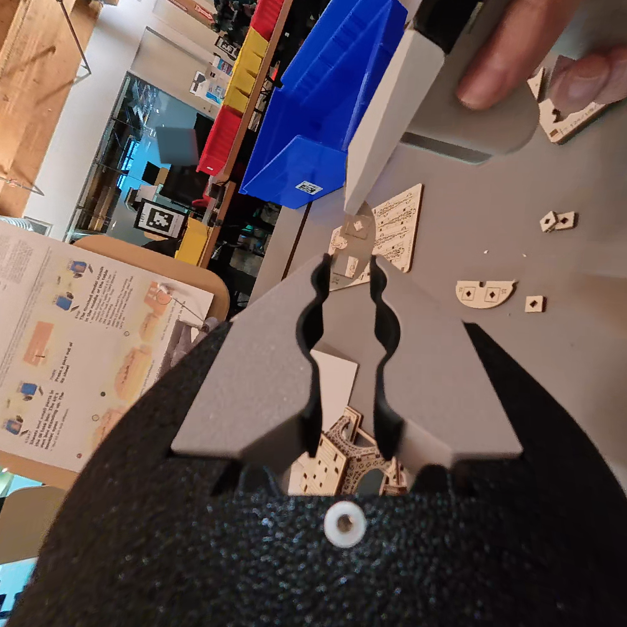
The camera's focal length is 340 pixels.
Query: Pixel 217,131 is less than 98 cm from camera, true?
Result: Nope
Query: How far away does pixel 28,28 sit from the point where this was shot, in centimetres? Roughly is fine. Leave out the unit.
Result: 466
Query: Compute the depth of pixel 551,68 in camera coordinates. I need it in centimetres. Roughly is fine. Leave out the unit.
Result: 20
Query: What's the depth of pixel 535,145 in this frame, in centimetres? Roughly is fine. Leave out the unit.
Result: 20
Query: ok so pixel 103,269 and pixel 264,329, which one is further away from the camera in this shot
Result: pixel 103,269
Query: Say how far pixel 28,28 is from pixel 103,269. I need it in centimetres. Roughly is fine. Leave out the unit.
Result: 657
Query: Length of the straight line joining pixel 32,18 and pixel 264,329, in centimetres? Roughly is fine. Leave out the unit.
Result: 703
